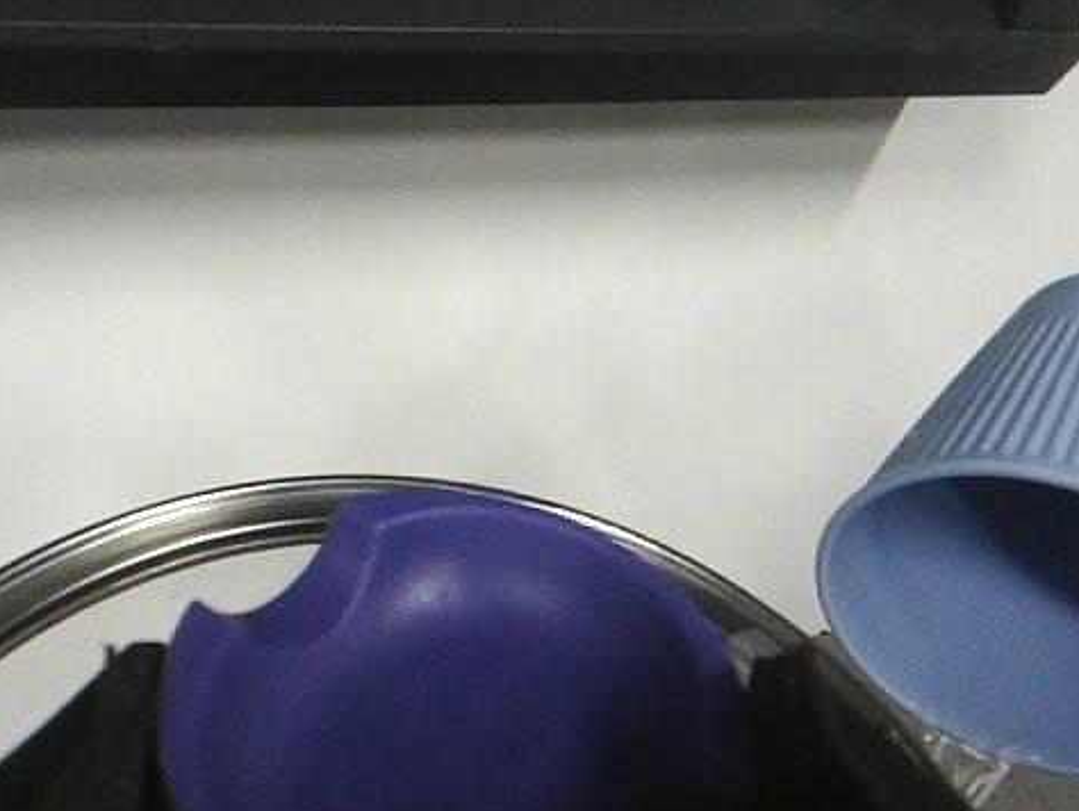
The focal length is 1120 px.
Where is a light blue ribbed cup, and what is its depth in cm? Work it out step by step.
Pixel: (1009, 568)
Edge pixels: (1006, 326), (1006, 757)
Span in the image = 757 − 326 = 431 px
Actual span ≈ 10.4 cm
Depth = focal length × actual span / span in the image = 1120 × 10.4 / 431 = 27.0 cm
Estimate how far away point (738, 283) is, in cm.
48.0
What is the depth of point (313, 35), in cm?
29.5
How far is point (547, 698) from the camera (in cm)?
11.8
